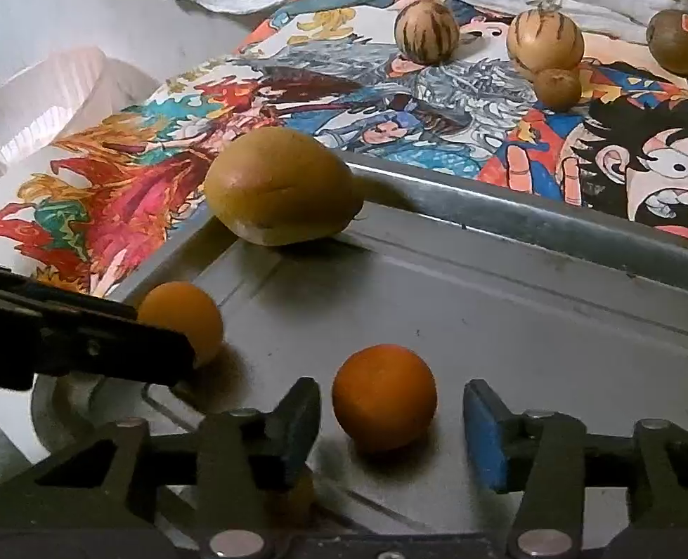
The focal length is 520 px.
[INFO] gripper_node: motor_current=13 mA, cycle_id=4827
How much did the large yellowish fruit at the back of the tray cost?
The photo doesn't show what it cost, so I can't tell.
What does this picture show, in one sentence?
Dark gripper fingers are positioned around a round orange fruit on a grey metal tray, with more fruit nearby and a colourful cartoon-printed cloth behind.
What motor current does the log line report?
The log line reports a motor current of 13 mA.
Which of the two, point (251, 21) or the small kiwi seen at (556, 88), is further from the camera?
Point (251, 21)
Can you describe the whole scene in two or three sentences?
A grey metal tray holds round orange fruits and a larger yellowish-brown fruit, with dark gripper parts reaching in at the bottom and left. Behind the tray is a cloth printed with bright cartoon characters, with some striped round fruits and brown fruits resting on it. A pale, ridged container sits at the left edge.
Say how far point (44, 198) is from point (678, 97).
Around 412 mm
If you stretched a string from the point seen at (685, 42) straight to the small kiwi seen at (556, 88), how long would it be?
Around 127 mm
Are the camera and point (205, 343) less than 100 mm apart? Reply YES or NO.
NO
